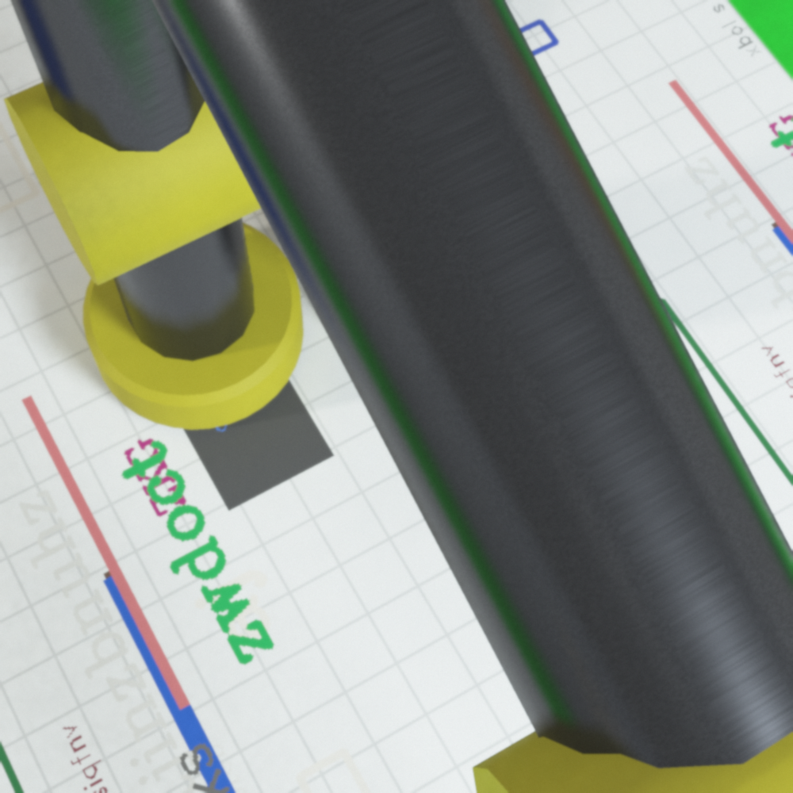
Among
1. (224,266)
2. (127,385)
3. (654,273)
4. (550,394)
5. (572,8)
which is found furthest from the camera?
(572,8)

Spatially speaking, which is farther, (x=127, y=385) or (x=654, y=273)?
(x=654, y=273)

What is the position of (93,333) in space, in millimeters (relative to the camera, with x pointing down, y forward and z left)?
(-29, 678, 140)

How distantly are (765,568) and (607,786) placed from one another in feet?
0.16

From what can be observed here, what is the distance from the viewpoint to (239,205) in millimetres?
558

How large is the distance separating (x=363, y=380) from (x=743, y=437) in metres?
0.46

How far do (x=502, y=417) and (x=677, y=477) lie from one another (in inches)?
1.28

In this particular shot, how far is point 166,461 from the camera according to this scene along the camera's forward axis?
690 millimetres

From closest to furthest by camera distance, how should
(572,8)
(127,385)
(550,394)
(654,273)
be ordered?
1. (550,394)
2. (127,385)
3. (654,273)
4. (572,8)

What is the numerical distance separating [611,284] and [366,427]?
1.453 ft

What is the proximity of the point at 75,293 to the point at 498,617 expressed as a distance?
0.50 metres

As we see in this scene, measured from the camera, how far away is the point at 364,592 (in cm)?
66.6

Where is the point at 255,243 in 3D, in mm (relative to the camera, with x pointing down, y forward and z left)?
(-73, 698, 67)

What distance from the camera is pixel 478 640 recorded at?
65.8 centimetres

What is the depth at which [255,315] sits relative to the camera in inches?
26.89

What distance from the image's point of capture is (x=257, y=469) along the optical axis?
68.9 cm

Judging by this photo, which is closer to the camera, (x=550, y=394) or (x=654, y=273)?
(x=550, y=394)

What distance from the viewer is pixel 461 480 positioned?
260 mm

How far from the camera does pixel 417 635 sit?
65.8 cm

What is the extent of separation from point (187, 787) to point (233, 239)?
0.23 metres

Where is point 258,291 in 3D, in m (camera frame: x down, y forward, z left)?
(-0.049, 0.688, 0.065)

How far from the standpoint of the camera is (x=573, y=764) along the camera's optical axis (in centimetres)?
26.2
